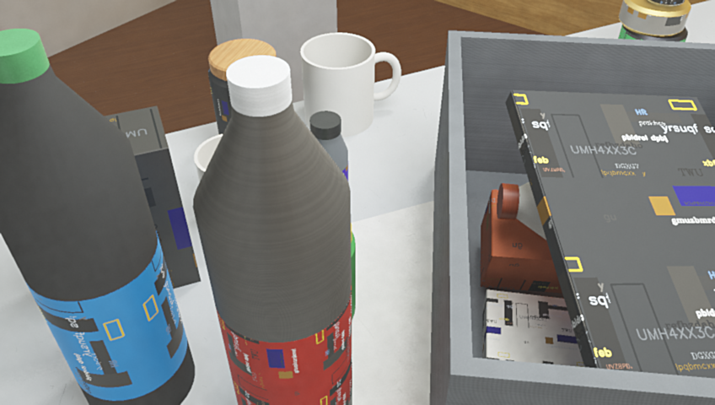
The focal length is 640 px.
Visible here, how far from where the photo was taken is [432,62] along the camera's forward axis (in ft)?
8.979

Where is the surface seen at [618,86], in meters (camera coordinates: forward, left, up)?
(0.650, -0.265, 0.118)

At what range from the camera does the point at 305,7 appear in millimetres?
2076

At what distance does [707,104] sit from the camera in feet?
2.143

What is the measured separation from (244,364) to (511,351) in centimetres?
23.0

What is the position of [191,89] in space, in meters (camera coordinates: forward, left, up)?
(2.573, 0.666, 0.453)

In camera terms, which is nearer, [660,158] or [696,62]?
[660,158]

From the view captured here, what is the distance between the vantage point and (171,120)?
2.413 meters

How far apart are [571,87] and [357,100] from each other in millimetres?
247

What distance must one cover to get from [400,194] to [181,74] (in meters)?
2.159

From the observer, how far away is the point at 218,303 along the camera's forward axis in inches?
14.98

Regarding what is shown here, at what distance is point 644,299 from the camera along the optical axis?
421mm

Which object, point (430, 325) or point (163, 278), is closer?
point (163, 278)

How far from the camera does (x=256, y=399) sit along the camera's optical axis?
42.7 cm

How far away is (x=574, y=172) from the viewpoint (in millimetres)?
477

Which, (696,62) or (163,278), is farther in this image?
(696,62)

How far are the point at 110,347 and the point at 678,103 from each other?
486mm
